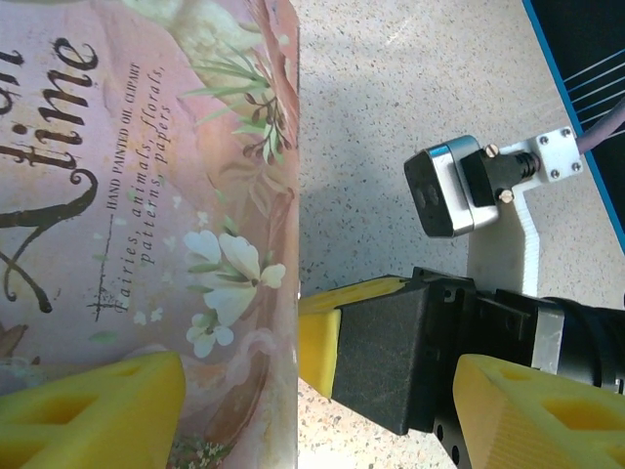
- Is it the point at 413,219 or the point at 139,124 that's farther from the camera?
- the point at 413,219
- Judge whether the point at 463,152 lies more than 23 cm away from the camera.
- no
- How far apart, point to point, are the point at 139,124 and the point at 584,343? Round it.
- around 18 cm
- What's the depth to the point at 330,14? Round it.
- around 31 cm
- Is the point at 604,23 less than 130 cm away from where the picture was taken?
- yes
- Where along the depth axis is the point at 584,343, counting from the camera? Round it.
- around 15 cm
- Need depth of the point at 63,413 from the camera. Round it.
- around 7 cm
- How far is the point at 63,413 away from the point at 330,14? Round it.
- around 32 cm
